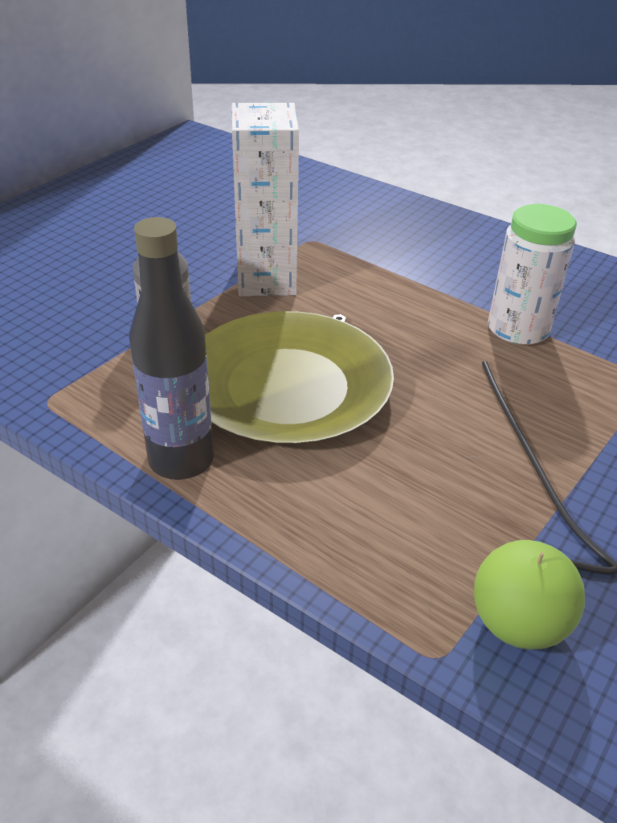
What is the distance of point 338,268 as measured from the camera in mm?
983

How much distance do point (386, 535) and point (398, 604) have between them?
0.07 metres

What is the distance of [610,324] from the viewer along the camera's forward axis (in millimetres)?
907

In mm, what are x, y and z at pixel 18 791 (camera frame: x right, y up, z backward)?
(-497, -650, -1370)

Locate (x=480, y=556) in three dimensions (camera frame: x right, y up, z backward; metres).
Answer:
(0.140, -0.118, -0.651)

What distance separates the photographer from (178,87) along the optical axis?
1282mm

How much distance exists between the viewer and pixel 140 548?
5.713 ft

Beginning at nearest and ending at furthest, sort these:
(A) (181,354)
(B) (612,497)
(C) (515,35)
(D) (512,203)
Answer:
(A) (181,354), (B) (612,497), (D) (512,203), (C) (515,35)

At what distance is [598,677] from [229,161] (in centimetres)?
91.8

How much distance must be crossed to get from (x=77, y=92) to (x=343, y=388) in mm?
644

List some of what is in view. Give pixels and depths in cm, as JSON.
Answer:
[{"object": "jar", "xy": [532, 273], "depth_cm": 80.8}]

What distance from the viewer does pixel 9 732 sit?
4.750 ft

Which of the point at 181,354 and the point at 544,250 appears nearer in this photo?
the point at 181,354

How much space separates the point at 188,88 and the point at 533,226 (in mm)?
744

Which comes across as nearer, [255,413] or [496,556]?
[496,556]

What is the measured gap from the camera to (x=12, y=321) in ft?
2.90

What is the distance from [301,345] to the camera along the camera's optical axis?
0.85 m

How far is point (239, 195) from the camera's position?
0.85m
